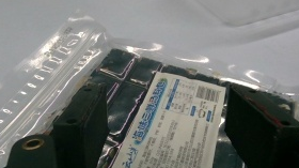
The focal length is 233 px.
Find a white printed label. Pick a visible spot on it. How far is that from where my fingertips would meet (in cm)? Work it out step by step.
Where the fingertips would meet: pixel (165, 103), depth ≈ 11.4 cm
White printed label: pixel (175, 124), depth ≈ 17.1 cm
Ahead = object depth − fingertip depth = 17.1 − 11.4 = 5.7 cm
Right of the fingertips ≈ 1.3 cm
Down from the fingertips ≈ 2.0 cm
Straight-line distance = √(ahead² + right² + down²) = √(5.7² + 1.3² + 2.0²) = 6.2 cm
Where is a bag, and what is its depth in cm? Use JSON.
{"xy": [127, 74], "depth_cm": 21.0}
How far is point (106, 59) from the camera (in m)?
0.230
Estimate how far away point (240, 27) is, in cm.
28.6
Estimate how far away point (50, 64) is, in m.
0.241
